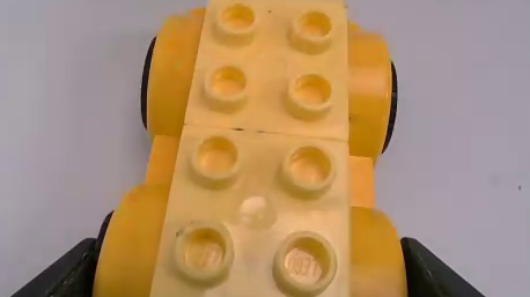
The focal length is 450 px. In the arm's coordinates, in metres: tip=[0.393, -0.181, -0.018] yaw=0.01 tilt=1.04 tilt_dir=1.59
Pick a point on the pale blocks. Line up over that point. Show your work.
Pale blocks: pixel (255, 212)
Going straight down, the gripper lands at: (242, 266)
Gap right in the picture: about 0.002 m
Gap up in the picture: about 0.004 m
Picture right, in the arm's axes = (cos(yaw), sin(yaw)) = (cos(0.01), sin(0.01)) = (1.000, 0.010)
Picture up, in the arm's axes = (-sin(yaw), cos(yaw)) = (-0.010, 1.000)
Move = gap right * picture right + gap up * picture up = 0.002 * (1.000, 0.010) + 0.004 * (-0.010, 1.000) = (0.002, 0.004) m
Target = tip + move = (0.393, -0.181) + (0.002, 0.004) = (0.395, -0.177) m
Distance to move = sqrt(0.002^2 + 0.004^2) = 0.004 m
Lined up before moving (within 0.02 m)? 0.004 < 0.02, so yes
